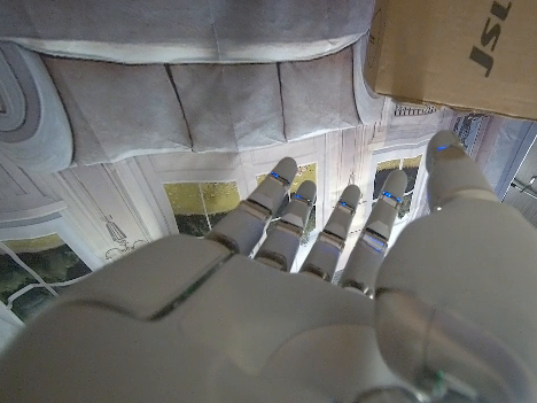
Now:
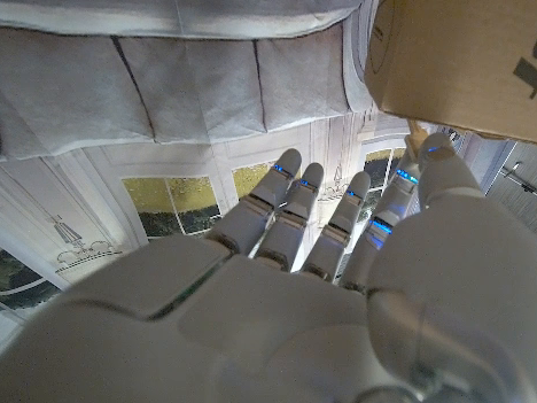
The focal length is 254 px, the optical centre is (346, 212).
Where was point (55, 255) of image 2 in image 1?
[104, 251]
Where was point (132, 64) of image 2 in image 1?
[179, 86]
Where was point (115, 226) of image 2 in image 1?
[154, 227]
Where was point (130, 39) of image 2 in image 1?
[178, 66]
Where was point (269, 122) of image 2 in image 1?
[288, 133]
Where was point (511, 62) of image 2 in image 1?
[466, 50]
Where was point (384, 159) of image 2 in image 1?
[394, 168]
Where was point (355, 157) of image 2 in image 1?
[366, 166]
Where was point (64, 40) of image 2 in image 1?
[129, 69]
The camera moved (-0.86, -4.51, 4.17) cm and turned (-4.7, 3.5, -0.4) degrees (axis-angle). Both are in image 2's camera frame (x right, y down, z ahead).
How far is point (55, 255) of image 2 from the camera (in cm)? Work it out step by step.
Same point in image 1: (104, 251)
Lens distortion: small
With the camera's turn undone = (104, 251) rotated by (4.7, -3.5, 0.4) degrees = (75, 230)
Shift in y = 230 − 255 = -25 px
Pixels from centre = 230 − 212 = 18 px
Depth = (focal length × move down − pixels from centre × move ahead) ÷ shift = (254 × (-4.51) − 18 × 4.17) ÷ (-25) = (-1145.54 − 75.06) ÷ (-25) = -1220.6 ÷ (-25) = 48.8 cm
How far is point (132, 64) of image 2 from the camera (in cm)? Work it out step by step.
Same point in image 1: (179, 86)
Lens distortion: small, but non-square pixels can throw off triangulation
Depth by eye ≈ 37.8 cm
